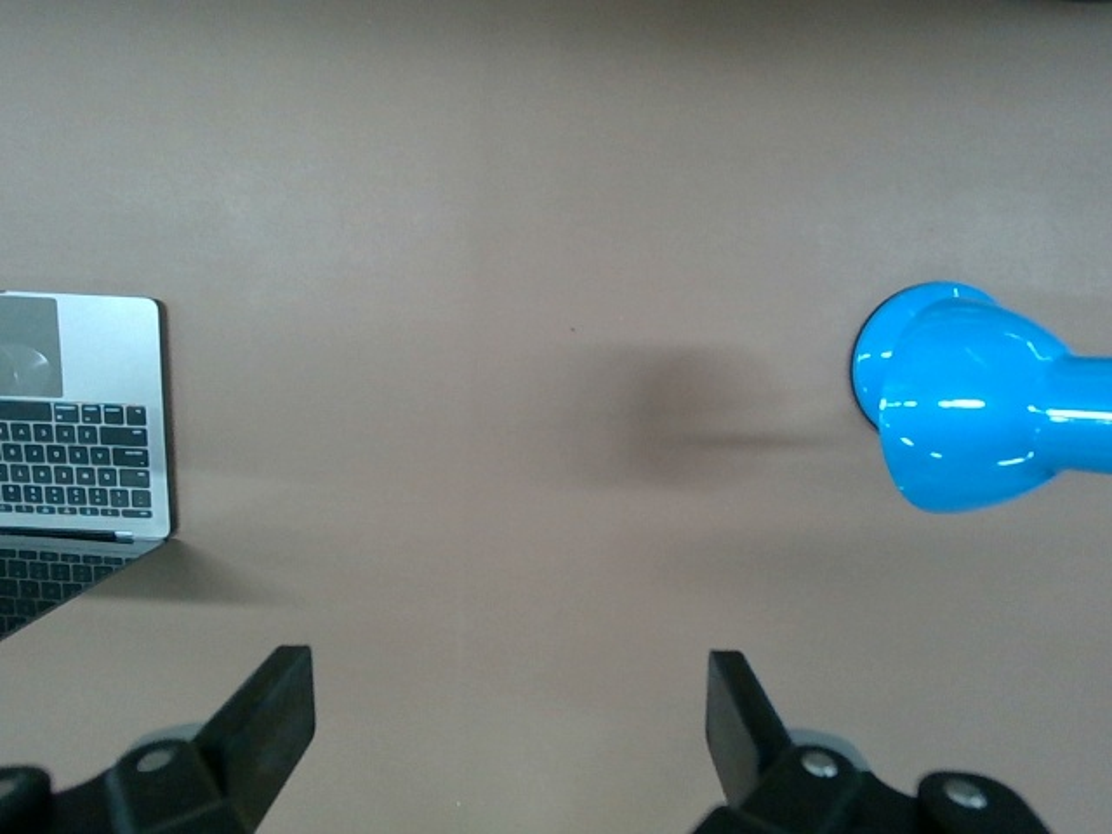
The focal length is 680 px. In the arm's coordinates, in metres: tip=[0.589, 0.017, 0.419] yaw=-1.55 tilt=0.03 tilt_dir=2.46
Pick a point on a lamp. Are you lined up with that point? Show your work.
Lamp: pixel (965, 400)
Going straight down, the gripper lands at: (551, 421)
Error right in the image: about 0.211 m
Error up in the image: about 0.044 m
Image right, in the arm's axes = (cos(yaw), sin(yaw)) = (cos(-1.55), sin(-1.55)) = (0.021, -1.000)
Image up, in the arm's axes = (-sin(yaw), cos(yaw)) = (1.000, 0.021)
Move = error right * image right + error up * image up = 0.211 * (0.021, -1.000) + 0.044 * (1.000, 0.021) = (0.048, -0.210) m
Target = tip + move = (0.589, 0.017) + (0.048, -0.210) = (0.637, -0.193) m
Distance to move = sqrt(0.048^2 + (-0.210)^2) = 0.215 m
Lined up (within 0.02 m)? 0.215 >= 0.02, so no
